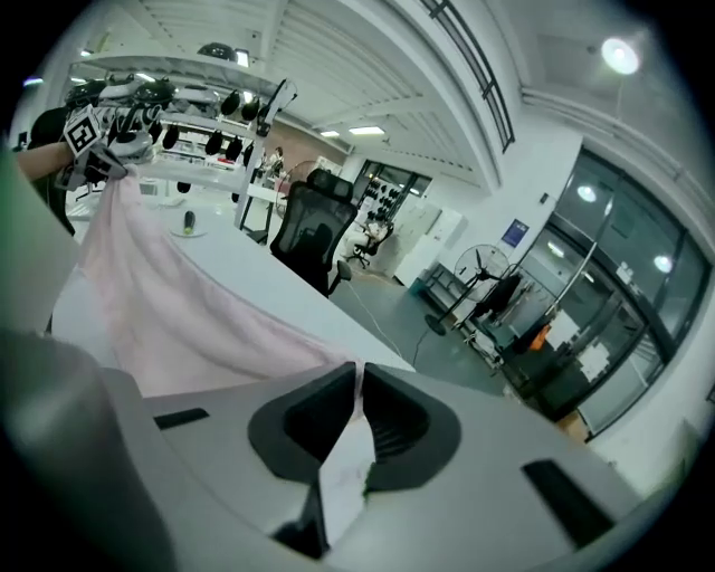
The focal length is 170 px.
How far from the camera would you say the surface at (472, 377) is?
around 70.6 inches
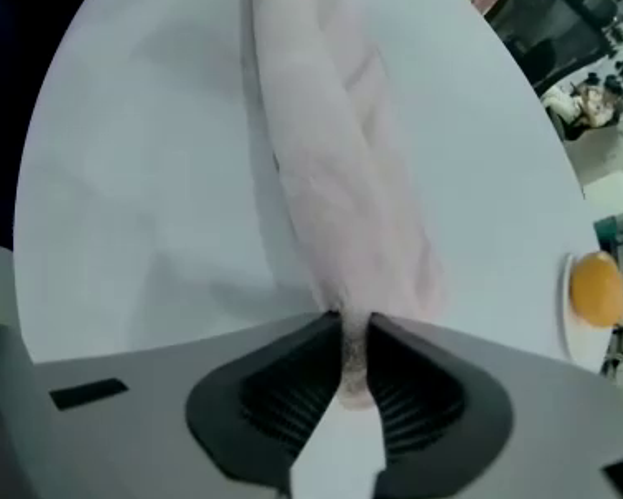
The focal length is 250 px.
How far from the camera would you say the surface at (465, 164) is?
around 7.8 inches
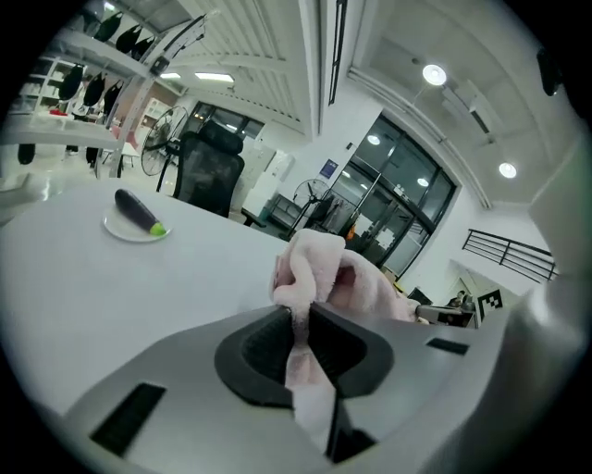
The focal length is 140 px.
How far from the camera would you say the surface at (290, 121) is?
around 118.8 inches
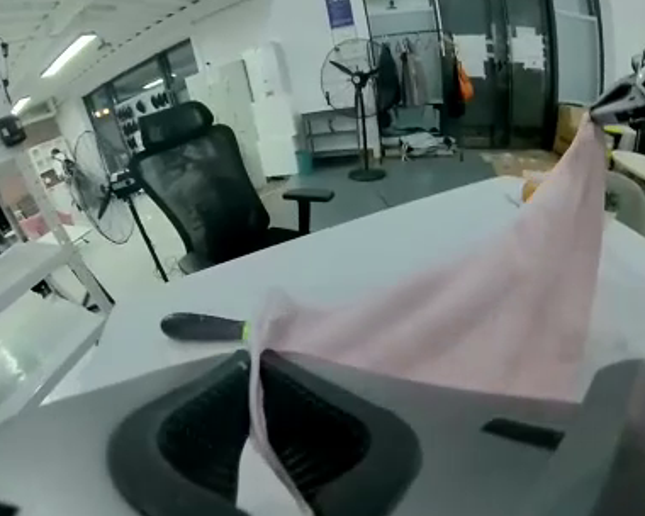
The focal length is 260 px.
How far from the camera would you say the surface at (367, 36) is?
around 98.2 inches
